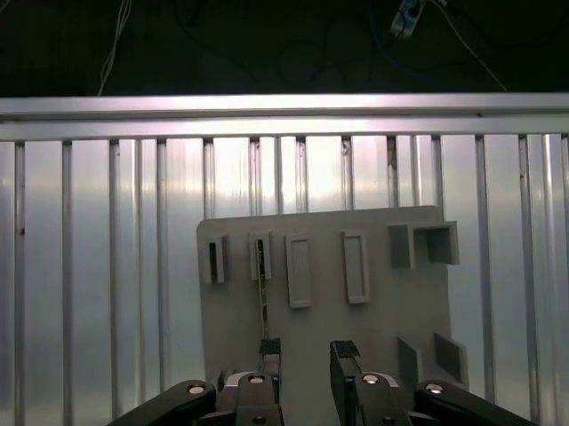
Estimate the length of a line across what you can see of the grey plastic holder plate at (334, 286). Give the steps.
Real size ≈ 20.6 cm
Edges: (202, 326), (448, 311)
Size in pixels = √((448 - 202)² + (326 - 311)²) = 246 px
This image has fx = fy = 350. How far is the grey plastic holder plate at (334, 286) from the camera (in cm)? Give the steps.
Distance = focal length × real size / size in pixels = 350 × 20.6 / 246 = 29.3 cm
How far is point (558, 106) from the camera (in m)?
0.31
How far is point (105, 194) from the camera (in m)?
0.30
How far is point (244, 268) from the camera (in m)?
0.29
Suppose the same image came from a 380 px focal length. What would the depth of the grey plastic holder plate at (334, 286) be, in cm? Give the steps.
Distance = focal length × real size / size in pixels = 380 × 20.6 / 246 = 31.8 cm
